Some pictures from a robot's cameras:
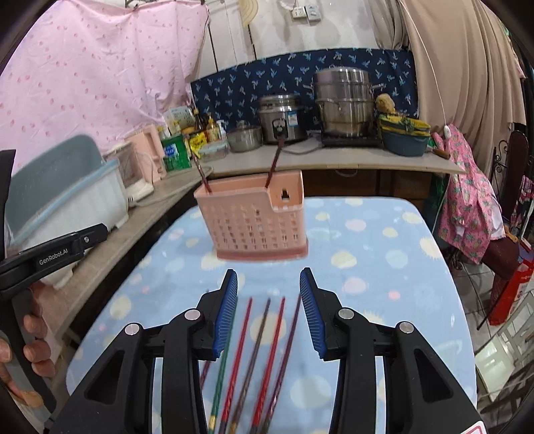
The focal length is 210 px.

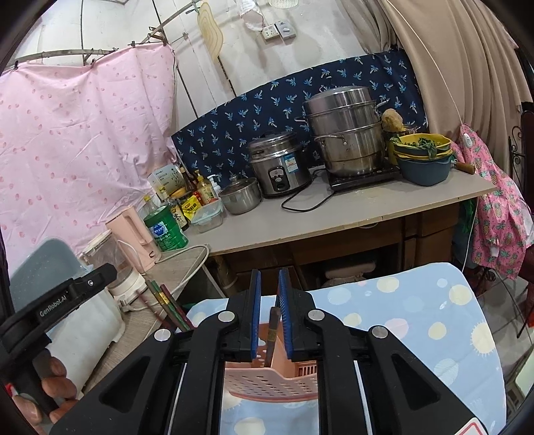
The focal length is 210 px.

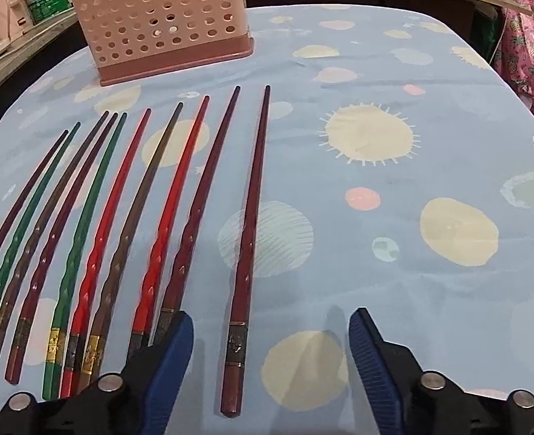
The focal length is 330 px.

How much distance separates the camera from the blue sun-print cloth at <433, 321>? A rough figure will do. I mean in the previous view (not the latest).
24 cm.
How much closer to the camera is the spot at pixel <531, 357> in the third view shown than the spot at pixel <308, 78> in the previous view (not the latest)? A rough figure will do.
72 cm.
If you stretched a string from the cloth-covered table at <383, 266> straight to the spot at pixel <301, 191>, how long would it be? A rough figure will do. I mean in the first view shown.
20 cm.
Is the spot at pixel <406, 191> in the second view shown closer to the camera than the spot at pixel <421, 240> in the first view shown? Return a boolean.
False
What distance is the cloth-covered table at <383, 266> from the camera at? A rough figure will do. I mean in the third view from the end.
31 cm.
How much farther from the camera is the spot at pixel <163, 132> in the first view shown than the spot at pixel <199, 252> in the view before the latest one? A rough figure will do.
36 cm.
